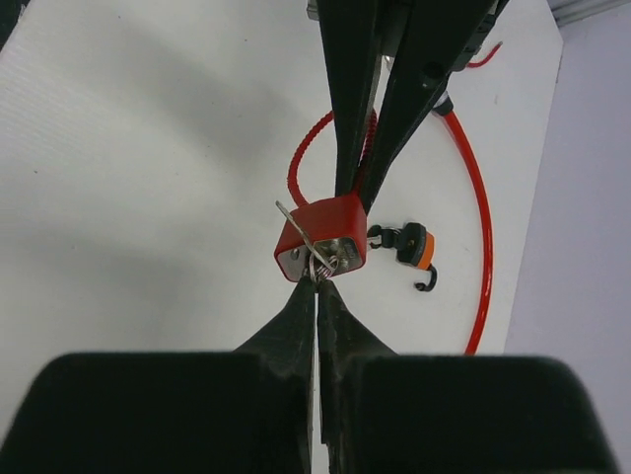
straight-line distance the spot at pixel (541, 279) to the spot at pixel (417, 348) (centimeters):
30.8
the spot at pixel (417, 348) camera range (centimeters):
46.1
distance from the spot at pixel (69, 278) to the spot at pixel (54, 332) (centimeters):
3.1
